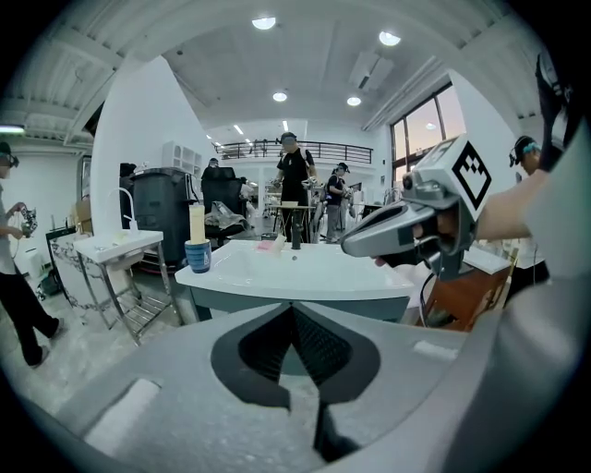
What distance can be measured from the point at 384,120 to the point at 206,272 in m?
7.43

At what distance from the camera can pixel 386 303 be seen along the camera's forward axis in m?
0.33

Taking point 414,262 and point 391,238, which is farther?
point 414,262

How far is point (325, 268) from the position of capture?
487mm

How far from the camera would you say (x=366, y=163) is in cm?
572.7

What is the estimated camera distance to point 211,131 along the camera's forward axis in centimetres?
527.6

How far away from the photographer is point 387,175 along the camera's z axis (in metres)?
4.88

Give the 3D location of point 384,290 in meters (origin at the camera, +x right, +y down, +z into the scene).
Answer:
(0.247, 0.154, 0.331)

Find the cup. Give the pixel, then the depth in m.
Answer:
(199, 256), 0.361 m

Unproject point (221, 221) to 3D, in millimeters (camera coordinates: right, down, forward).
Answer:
(-762, -142, 1341)

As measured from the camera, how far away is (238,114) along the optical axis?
15.292ft

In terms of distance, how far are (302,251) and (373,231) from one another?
1.681 ft

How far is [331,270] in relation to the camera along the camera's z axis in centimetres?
47.5

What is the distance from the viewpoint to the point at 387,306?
0.33m

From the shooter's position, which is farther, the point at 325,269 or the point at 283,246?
the point at 283,246

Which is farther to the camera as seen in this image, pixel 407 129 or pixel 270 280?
pixel 407 129

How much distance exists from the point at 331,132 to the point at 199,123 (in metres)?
5.38

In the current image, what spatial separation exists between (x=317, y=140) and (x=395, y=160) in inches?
138.52
